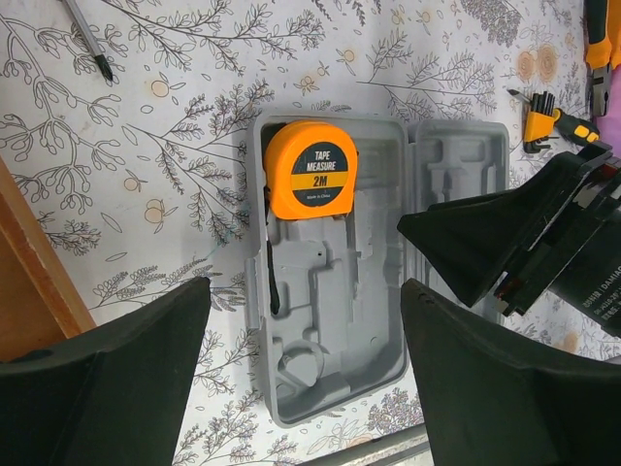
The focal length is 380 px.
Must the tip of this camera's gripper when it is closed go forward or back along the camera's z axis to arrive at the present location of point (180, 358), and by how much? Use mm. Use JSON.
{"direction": "back", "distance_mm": 33}

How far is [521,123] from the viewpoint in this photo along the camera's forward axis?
1.260 feet

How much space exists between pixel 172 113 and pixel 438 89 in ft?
0.72

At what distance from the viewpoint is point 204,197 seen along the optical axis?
22.4 centimetres

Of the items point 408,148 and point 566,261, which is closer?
point 566,261

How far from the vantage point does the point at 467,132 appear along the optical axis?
12.72 inches

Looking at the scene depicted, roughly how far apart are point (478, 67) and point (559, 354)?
334 mm

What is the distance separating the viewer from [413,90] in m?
0.30

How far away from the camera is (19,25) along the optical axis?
6.73 inches

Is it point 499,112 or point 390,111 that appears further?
point 499,112

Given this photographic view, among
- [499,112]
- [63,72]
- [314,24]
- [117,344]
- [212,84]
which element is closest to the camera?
[117,344]

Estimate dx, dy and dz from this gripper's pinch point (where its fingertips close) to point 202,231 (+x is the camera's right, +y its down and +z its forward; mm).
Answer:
(-62, -22, 76)

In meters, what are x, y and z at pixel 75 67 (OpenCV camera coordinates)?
(-0.117, -0.084, 0.183)

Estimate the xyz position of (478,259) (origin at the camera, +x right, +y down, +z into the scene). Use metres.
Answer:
(0.103, 0.013, 0.233)

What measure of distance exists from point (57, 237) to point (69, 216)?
0.038 ft

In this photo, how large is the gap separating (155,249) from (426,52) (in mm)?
256

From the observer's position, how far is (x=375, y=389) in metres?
0.29

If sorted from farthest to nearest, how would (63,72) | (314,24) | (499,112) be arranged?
(499,112) → (314,24) → (63,72)

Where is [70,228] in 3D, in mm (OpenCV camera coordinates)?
(-123, -5, 190)

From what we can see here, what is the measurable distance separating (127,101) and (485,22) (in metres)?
0.32

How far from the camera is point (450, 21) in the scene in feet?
1.03

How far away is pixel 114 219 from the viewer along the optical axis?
0.20 metres

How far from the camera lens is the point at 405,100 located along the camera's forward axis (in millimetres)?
298

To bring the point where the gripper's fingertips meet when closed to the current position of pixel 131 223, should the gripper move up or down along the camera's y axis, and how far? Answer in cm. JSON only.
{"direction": "up", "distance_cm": 2.6}

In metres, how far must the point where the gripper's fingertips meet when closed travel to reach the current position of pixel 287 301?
0.11

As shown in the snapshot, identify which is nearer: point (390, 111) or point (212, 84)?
point (212, 84)
